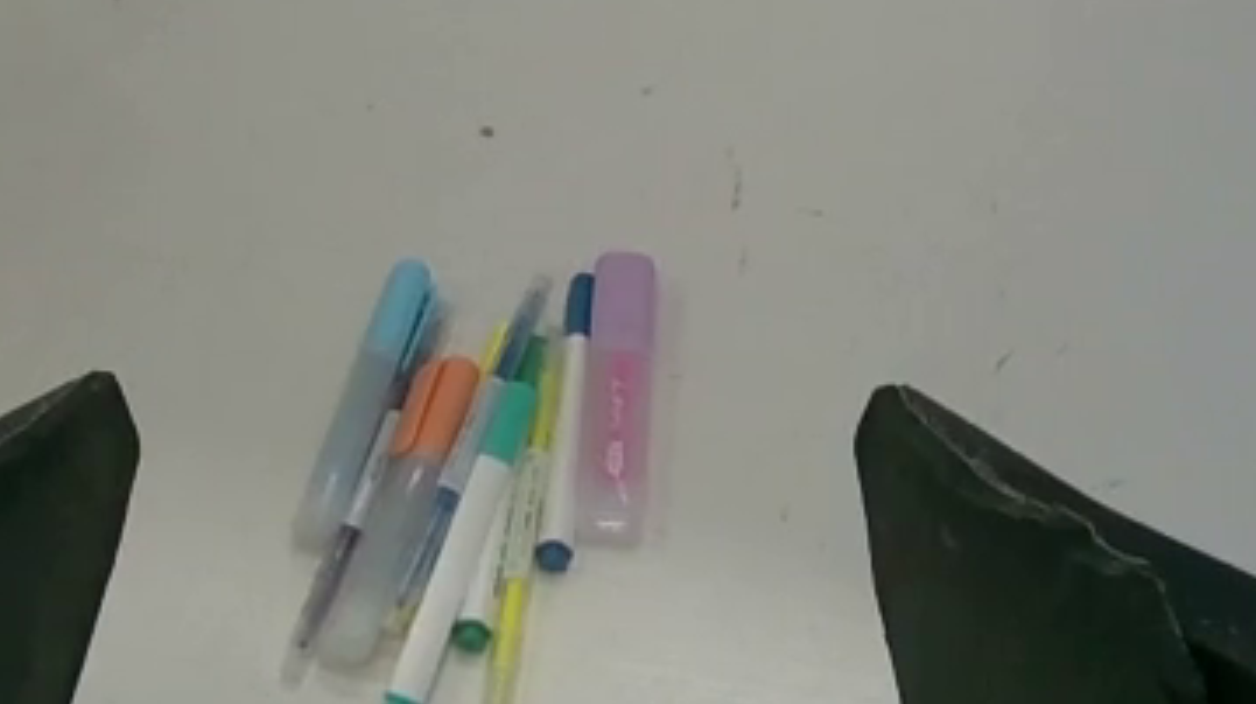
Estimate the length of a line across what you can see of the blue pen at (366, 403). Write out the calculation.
True span ≈ 11.5 cm
Endpoints: (313, 547), (419, 265)
Span in the image = √((419 − 313)² + (547 − 265)²) = 301 px
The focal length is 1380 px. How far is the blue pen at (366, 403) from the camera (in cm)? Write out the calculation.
Depth = focal length × true span ÷ span in the image = 1380 × 11.5 ÷ 301 = 52.7 cm
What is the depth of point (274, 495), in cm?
49.4
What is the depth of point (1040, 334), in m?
0.520
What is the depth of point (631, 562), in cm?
47.2
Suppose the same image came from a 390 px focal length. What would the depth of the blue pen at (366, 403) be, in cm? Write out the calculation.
Depth = focal length × true span ÷ span in the image = 390 × 11.5 ÷ 301 = 14.9 cm
